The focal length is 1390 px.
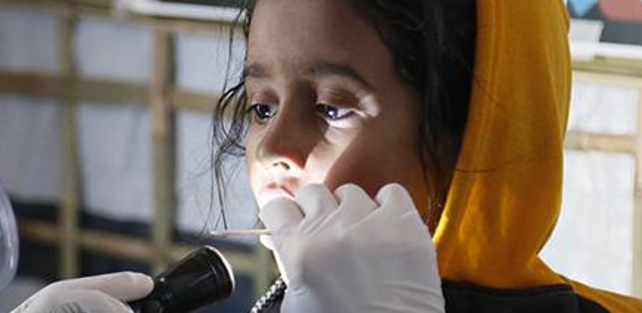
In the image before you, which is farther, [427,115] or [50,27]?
[50,27]

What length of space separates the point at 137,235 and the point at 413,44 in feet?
6.80

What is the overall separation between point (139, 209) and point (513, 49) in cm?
206

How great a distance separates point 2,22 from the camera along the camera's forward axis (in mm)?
3462

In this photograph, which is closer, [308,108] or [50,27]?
[308,108]

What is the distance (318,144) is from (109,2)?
1883 mm

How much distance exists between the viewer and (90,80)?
3280 mm

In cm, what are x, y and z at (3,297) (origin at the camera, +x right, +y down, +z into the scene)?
(-82, 37, 356)

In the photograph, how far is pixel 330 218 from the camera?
116cm

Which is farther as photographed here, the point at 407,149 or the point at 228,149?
the point at 228,149

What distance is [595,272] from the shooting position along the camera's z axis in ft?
7.83

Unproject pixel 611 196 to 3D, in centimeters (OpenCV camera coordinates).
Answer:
(48, 7, 237)

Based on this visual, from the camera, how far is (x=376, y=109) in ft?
4.28

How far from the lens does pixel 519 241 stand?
1.32m

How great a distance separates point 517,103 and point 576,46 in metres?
0.82

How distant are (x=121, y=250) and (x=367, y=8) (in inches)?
82.3

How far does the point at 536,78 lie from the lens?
1325 millimetres

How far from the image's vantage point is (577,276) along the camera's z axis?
2.40 m

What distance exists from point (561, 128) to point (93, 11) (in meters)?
2.00

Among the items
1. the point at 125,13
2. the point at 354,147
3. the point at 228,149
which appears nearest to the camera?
the point at 354,147

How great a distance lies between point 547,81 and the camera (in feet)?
4.37

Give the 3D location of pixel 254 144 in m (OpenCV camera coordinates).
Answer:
(-0.06, -0.01, 1.34)

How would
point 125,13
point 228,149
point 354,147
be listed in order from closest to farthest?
point 354,147
point 228,149
point 125,13
